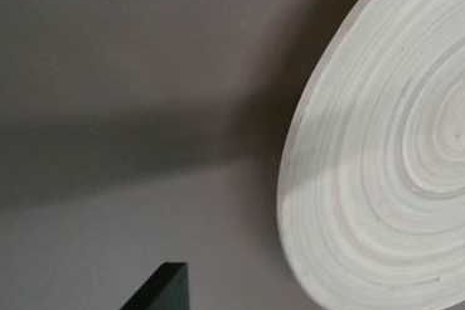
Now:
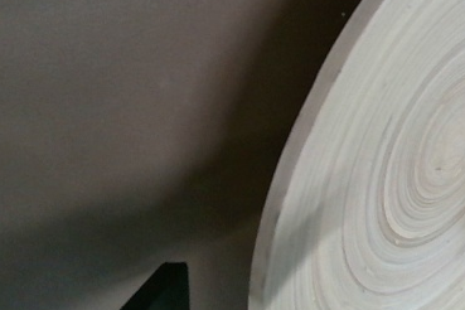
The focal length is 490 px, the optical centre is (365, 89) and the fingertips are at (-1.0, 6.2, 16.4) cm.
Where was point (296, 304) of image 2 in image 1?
[316, 203]
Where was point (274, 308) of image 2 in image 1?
[295, 196]
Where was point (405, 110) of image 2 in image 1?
[424, 76]
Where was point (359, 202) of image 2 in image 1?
[379, 142]
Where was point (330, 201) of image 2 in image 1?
[351, 130]
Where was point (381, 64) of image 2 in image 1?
[396, 30]
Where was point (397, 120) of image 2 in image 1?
[417, 82]
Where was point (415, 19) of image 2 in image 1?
[428, 0]
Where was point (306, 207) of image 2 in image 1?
[328, 125]
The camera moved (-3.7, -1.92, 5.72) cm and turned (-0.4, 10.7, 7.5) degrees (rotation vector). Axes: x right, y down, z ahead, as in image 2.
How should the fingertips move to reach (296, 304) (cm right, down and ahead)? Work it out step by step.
In image 1: (316, 203)
Lens distortion: small
Corrected for the turn = (316, 203) rotated by (0.4, -10.7, -7.5) degrees = (237, 215)
Shift in y = 215 − 304 = -89 px
Pixels from centre = 215 − 89 = 126 px
Depth = (focal length × move down − pixels from centre × move ahead) / shift = (490 × (-1.92) − 126 × 5.72) / (-89) = (-940.8 − 720.72) / (-89) = -1661.52 / (-89) = 18.7 cm
Right of the camera = (x − centre x) × depth / focal length = (296 − 365) × 18.7 / 490 = -2.6 cm
Down from the camera = (y − centre y) × depth / focal length = (304 − 89) × 18.7 / 490 = 8.2 cm
From the fingertips = (right, down, depth) − fingertips = (-2.6, 8.2, 18.7) − (-1.0, 6.2, 16.4) = (-1.6, 2.0, 2.3) cm
Is that point where the fingertips would close? no
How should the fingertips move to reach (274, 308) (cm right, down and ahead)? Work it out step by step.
In image 1: (295, 196)
Lens distortion: small
Corrected for the turn = (295, 196) rotated by (0.4, -10.7, -7.5) degrees = (214, 212)
Shift in y = 212 − 308 = -96 px
Pixels from centre = 212 − 89 = 123 px
Depth = (focal length × move down − pixels from centre × move ahead) / shift = (490 × (-1.92) − 123 × 5.72) / (-96) = (-940.8 − 703.56) / (-96) = -1644.36 / (-96) = 17.1 cm
Right of the camera = (x − centre x) × depth / focal length = (274 − 365) × 17.1 / 490 = -3.2 cm
Down from the camera = (y − centre y) × depth / focal length = (308 − 89) × 17.1 / 490 = 7.6 cm
From the fingertips = (right, down, depth) − fingertips = (-3.2, 7.6, 17.1) − (-1.0, 6.2, 16.4) = (-2.2, 1.4, 0.7) cm
Is that point where the fingertips would close? maybe
